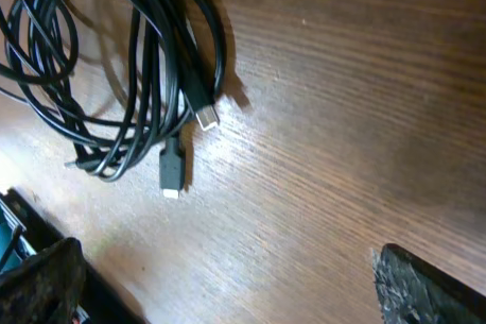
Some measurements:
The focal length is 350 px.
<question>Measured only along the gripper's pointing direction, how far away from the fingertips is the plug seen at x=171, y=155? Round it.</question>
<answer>3 in</answer>
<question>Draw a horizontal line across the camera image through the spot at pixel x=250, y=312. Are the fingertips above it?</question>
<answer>yes</answer>
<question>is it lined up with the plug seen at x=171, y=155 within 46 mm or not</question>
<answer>yes</answer>
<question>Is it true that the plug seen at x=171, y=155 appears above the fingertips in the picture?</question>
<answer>yes</answer>
